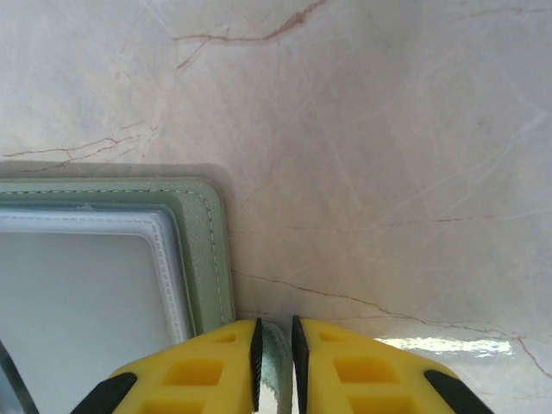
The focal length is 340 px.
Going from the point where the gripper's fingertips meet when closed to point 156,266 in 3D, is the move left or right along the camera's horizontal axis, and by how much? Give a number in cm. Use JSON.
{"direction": "left", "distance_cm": 2.8}

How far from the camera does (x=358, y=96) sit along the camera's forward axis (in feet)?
0.213

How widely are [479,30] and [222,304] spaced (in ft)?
0.255

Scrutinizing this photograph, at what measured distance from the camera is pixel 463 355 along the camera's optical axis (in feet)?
0.286

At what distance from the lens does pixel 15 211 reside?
3.11 inches

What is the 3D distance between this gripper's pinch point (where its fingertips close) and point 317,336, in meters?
0.019

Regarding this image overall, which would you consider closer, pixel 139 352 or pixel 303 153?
pixel 303 153

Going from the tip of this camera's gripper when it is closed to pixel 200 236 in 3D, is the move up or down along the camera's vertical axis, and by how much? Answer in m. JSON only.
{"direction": "up", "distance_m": 0.029}

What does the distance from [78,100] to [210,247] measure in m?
0.044

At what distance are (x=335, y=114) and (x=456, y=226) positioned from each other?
3.6cm

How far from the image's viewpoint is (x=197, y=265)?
8.0 cm

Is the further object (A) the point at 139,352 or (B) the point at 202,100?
(A) the point at 139,352

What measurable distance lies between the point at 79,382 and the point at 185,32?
4.08 inches

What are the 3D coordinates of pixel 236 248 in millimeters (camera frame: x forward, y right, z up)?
(84, -9, -10)

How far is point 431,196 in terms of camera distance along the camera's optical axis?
0.232 ft

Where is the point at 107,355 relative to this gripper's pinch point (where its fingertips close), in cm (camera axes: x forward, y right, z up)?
(0.2, -4.8, -0.7)

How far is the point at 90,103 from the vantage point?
74mm

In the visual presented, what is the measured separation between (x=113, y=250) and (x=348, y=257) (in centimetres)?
5.5

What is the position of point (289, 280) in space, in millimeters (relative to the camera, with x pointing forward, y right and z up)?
(85, 4, -18)

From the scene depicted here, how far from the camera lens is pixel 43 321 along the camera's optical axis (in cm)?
9.2

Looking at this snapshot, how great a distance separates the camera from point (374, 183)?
2.82 inches

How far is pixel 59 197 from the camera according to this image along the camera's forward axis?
0.079 meters

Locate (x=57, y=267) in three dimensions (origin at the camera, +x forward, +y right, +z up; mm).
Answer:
(83, -53, -15)

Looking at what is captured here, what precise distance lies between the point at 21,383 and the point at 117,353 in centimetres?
4.1
